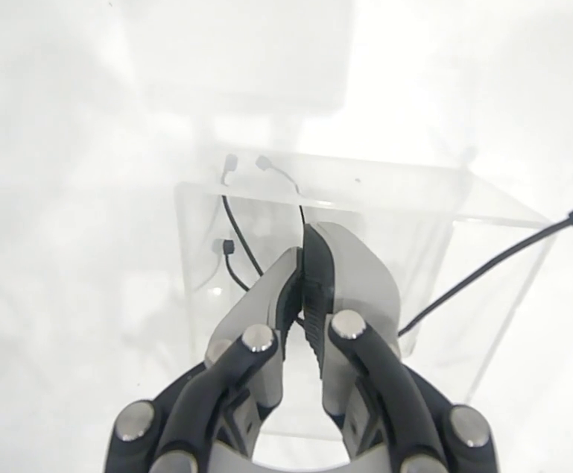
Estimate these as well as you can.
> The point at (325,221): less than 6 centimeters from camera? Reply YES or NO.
NO
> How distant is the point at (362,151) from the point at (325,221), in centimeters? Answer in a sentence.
That's roughly 2.8 centimeters.
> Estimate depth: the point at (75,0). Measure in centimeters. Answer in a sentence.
The depth is 10.0 centimeters.
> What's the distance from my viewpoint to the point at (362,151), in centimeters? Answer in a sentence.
It's 11.1 centimeters away.
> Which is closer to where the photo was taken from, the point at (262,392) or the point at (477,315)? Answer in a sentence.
The point at (262,392) is closer.
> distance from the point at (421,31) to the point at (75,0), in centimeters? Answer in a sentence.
It's about 10.0 centimeters.
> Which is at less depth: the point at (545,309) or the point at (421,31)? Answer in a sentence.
It's the point at (421,31).
